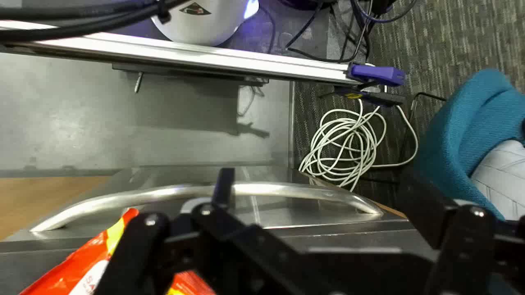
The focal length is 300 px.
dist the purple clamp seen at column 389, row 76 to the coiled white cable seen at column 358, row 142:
989mm.
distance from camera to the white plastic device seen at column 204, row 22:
404mm.
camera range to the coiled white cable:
1429mm.
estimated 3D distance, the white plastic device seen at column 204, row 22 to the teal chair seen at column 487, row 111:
1125mm.
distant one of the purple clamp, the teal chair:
The teal chair.
